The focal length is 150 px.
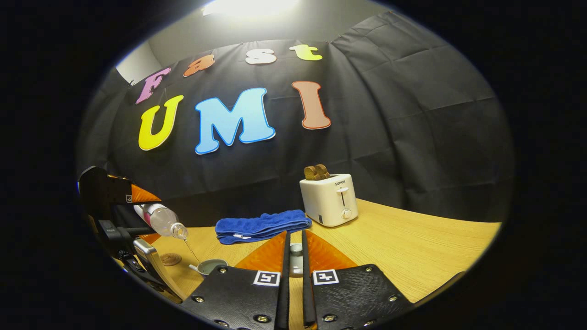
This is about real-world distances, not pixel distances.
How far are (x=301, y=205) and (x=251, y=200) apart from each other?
0.232 meters

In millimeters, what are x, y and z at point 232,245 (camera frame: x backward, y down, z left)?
(-377, 277, 197)

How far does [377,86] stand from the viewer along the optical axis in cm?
53.5

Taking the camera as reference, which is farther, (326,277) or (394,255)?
(394,255)

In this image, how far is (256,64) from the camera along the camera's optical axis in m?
0.705

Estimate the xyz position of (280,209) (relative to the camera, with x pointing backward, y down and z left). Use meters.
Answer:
(-0.653, 0.211, 0.064)

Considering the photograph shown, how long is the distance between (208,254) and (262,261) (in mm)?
385

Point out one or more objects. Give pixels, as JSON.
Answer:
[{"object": "lid", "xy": [296, 256]}]

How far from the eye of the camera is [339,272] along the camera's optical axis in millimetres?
61

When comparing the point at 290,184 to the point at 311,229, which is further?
the point at 290,184

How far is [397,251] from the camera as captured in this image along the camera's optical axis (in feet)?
0.627

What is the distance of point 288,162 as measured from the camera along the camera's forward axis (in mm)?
671

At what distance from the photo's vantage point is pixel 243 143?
24.95 inches

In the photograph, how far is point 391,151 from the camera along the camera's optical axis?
1.803 ft

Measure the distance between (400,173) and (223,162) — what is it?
0.794 m

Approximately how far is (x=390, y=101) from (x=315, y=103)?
1.315 ft

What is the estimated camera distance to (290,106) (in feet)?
2.263

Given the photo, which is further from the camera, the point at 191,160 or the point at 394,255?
the point at 191,160
